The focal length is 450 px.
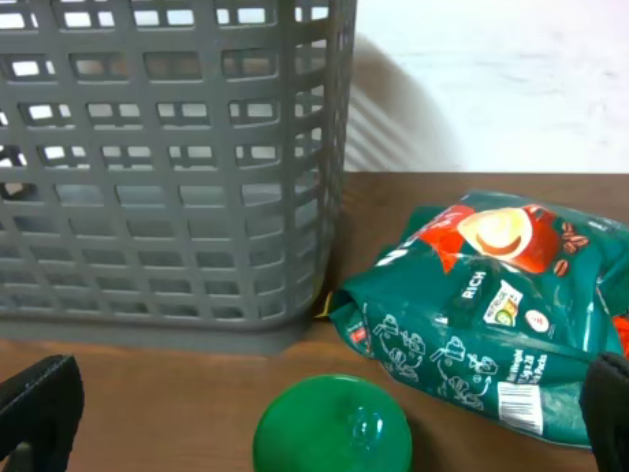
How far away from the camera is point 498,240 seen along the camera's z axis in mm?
294

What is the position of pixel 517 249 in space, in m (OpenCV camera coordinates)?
(0.134, 0.009, 0.284)

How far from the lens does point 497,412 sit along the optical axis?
0.836 ft

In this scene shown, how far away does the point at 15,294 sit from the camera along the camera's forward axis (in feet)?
1.021

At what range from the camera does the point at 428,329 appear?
266mm

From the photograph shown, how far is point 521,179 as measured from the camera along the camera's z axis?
568 mm

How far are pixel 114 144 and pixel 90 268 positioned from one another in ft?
0.301

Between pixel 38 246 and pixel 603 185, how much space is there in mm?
604

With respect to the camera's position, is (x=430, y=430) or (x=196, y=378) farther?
(x=196, y=378)

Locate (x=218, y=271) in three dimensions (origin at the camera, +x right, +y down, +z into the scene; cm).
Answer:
(-5.7, 2.1, 27.1)

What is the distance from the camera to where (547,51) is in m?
0.507

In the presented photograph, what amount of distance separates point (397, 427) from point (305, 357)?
151 mm

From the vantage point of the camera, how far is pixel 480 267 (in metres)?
0.281

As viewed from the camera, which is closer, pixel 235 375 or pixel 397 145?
pixel 235 375

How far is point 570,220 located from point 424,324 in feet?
0.440

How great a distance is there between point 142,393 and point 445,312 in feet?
0.688

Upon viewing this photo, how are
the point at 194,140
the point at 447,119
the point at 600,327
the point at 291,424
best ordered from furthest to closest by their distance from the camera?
the point at 447,119, the point at 600,327, the point at 194,140, the point at 291,424

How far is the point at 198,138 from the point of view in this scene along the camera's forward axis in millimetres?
216

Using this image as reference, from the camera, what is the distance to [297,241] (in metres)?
0.264

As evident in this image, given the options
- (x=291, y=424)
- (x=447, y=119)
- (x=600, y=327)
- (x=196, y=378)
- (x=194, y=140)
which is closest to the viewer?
(x=291, y=424)

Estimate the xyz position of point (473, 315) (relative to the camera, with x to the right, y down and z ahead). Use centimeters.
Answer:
(9.5, 4.7, 25.9)

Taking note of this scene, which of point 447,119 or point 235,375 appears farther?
point 447,119

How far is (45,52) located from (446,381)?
271mm
